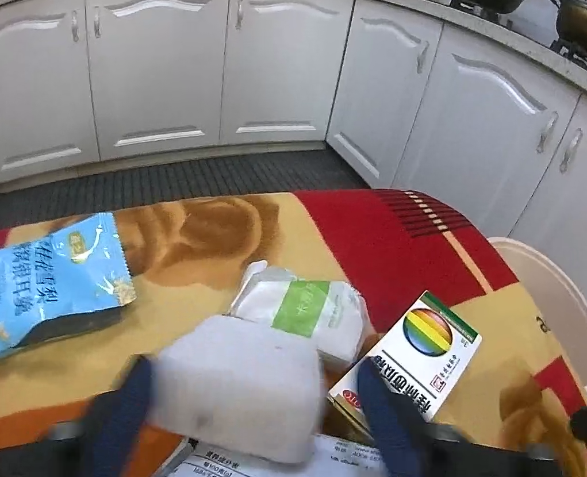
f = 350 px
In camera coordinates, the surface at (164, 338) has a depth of 0.19 meters.
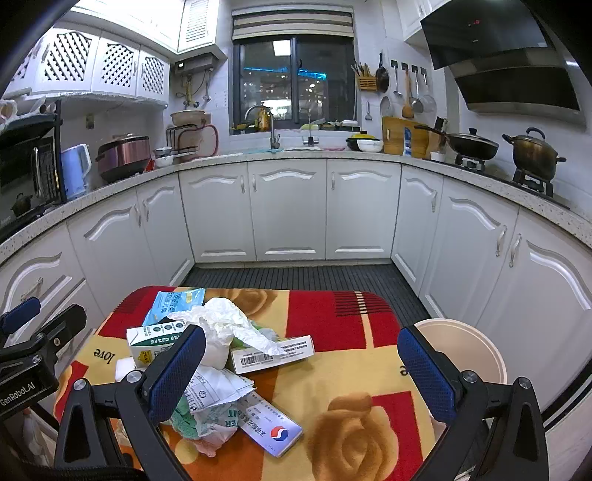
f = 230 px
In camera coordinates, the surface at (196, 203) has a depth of 1.30 meters.
